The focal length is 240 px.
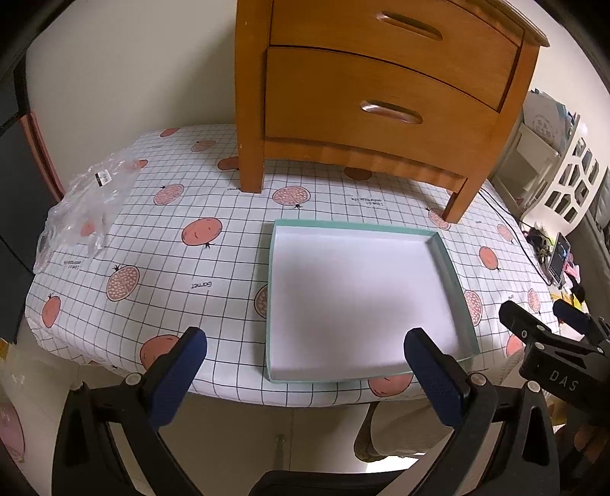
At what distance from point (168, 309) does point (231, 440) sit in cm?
70.4

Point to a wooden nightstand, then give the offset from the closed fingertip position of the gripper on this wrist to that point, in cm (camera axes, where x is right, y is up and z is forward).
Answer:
(381, 84), offset (10.2, 26.5, 10.2)

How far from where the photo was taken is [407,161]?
0.33 m

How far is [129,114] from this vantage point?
547 mm

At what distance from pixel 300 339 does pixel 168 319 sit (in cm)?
17.1

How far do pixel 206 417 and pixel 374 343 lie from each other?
0.78 m

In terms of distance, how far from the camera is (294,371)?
0.24 m

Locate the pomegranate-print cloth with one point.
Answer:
(190, 267)

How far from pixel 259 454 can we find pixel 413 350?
0.86 m

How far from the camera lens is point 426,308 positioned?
29.3 cm

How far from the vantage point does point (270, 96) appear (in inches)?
10.47

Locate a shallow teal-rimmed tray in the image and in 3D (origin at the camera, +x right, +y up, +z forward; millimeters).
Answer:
[453, 282], at (231, -36, 307)

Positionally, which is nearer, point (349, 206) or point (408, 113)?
point (408, 113)

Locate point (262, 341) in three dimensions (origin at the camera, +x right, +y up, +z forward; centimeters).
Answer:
(-4.7, -9.5, 25.7)

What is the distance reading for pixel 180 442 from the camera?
590 millimetres

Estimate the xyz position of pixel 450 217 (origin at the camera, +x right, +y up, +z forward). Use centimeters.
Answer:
(29.4, 8.3, 39.8)

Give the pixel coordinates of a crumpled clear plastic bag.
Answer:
(84, 206)

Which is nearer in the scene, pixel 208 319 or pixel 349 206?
pixel 208 319

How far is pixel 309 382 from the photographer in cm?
22.3

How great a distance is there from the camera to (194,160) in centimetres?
47.6
